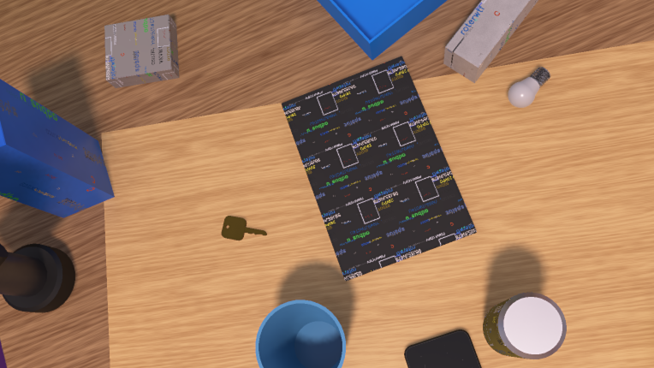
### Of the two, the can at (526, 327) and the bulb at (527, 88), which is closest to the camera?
The can, I think.

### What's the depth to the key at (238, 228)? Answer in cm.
That's 70.3 centimetres.

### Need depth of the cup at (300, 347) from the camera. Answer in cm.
Somewhere near 66.4 centimetres.

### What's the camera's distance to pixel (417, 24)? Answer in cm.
Approximately 73.7 centimetres.

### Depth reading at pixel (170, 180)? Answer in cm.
73.2 centimetres.

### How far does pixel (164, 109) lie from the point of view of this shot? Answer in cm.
Roughly 75.5 centimetres.

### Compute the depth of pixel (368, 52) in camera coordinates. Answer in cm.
72.4 centimetres or so.

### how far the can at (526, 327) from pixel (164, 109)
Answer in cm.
My estimate is 46.9 centimetres.

